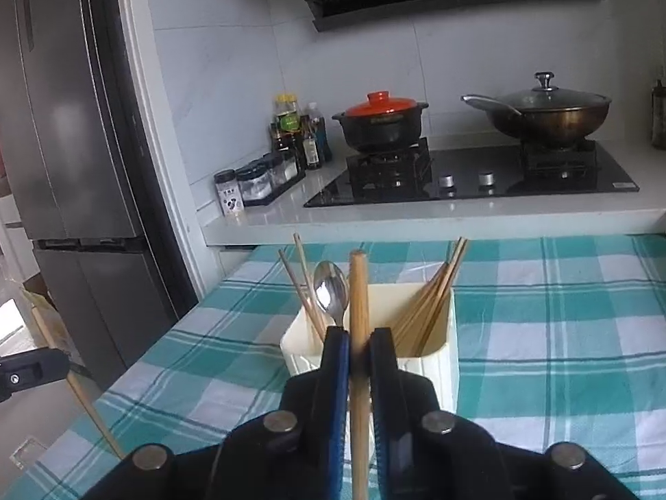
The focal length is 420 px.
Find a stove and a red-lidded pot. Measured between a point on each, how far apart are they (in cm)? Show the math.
Stove: at (525, 162), depth ≈ 94.0 cm
Red-lidded pot: at (388, 121), depth ≈ 100.4 cm
Difference across the image ≈ 34.0 cm
Depth difference = 100.4 − 94.0 = 6.4 cm
Distance = √(difference across the image² + depth difference²) = √(34.0² + 6.4²) = 34.6 cm
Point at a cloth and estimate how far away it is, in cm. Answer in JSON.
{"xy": [589, 341], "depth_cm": 46.8}
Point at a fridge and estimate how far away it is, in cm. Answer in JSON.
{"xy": [98, 248], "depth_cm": 113.6}
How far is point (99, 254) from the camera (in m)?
1.135
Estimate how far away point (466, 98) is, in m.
0.695
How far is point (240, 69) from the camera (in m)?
1.169
